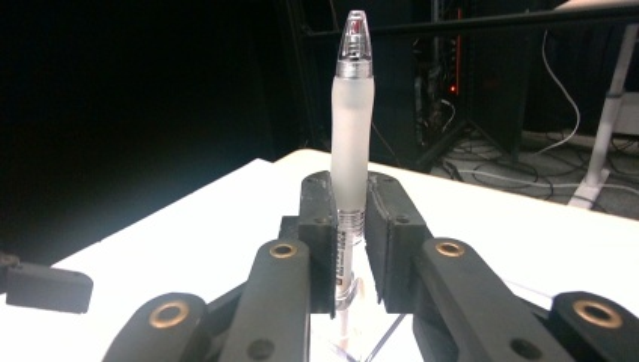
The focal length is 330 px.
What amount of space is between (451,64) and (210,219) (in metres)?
1.738

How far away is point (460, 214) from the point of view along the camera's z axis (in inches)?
13.50

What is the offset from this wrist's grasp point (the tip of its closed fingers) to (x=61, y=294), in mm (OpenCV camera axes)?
(-158, 60, 76)

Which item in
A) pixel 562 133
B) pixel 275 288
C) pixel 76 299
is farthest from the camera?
pixel 562 133

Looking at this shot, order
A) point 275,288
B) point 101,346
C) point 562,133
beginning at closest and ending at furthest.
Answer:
point 275,288
point 101,346
point 562,133

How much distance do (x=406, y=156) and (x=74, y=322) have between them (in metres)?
1.408

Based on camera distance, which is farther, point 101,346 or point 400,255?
point 101,346

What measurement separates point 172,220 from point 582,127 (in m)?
1.910

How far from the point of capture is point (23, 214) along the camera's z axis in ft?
2.462

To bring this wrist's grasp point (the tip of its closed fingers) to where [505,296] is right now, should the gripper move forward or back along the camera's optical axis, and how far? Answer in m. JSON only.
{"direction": "back", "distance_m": 0.056}

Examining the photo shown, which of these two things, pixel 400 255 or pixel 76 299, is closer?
pixel 400 255

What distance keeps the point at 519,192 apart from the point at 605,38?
0.762 meters

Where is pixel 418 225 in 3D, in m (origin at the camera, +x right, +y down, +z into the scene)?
(0.023, 0.010, 0.076)

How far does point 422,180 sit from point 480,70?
152.5cm

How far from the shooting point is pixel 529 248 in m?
0.264

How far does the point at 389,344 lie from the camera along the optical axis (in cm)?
21.5

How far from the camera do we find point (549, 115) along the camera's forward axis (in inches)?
64.72

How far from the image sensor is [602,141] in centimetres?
117.9

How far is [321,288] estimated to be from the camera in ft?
0.259

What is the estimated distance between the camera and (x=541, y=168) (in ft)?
4.858

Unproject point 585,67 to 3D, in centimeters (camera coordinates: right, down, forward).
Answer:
(120.9, -51.3, 147.3)

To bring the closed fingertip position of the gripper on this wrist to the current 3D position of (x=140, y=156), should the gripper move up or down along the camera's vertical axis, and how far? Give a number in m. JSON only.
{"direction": "up", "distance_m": 0.074}

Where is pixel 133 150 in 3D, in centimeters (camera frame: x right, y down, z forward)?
(-50.6, -8.3, 88.9)

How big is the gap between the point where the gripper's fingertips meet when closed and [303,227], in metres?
0.038

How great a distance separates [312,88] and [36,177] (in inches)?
35.87

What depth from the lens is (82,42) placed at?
2.524 ft

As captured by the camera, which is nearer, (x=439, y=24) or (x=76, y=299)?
(x=76, y=299)
